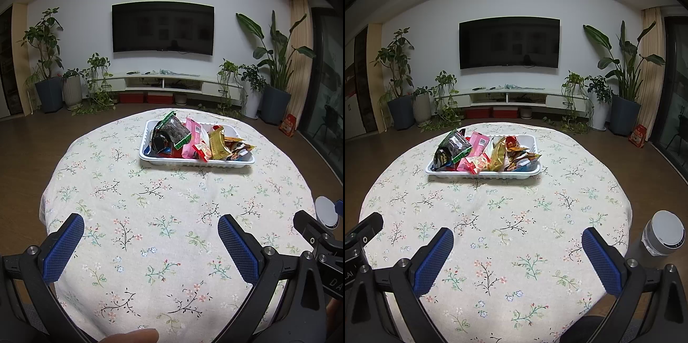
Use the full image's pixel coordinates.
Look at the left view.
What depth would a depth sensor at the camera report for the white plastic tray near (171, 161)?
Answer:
34.2 centimeters
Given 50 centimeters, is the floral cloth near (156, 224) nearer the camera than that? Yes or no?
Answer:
yes
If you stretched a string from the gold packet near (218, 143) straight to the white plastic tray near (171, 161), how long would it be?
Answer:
11.7 centimeters
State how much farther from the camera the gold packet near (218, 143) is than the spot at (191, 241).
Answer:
12.5 centimeters
